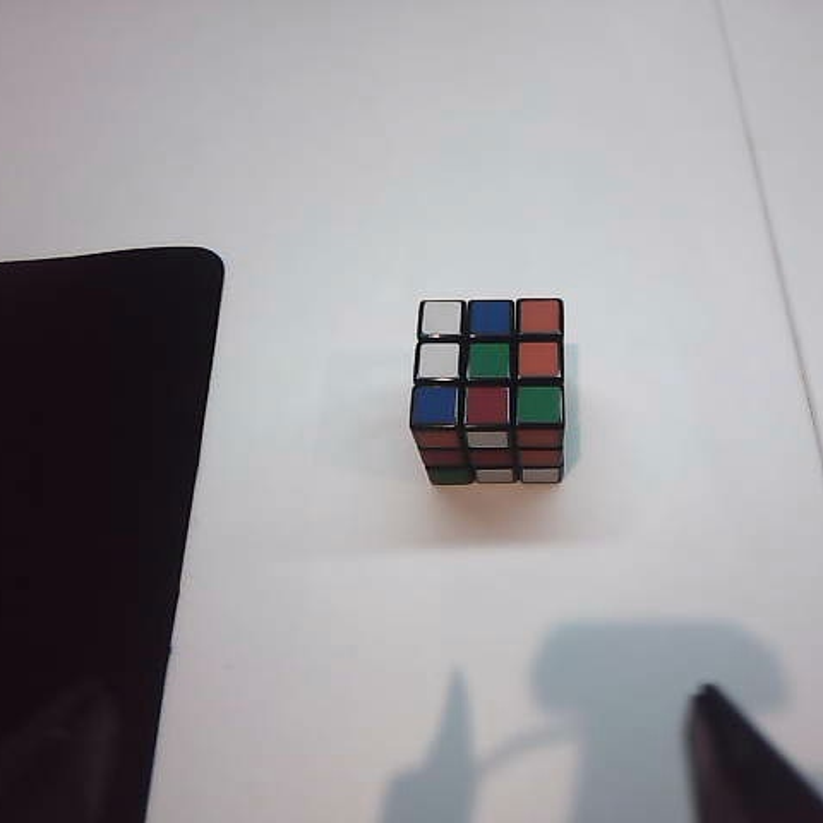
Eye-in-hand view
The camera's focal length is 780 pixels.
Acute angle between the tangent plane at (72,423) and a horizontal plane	0 deg
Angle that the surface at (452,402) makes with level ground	6 deg
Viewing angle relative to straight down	27 deg
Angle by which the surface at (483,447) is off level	89 deg
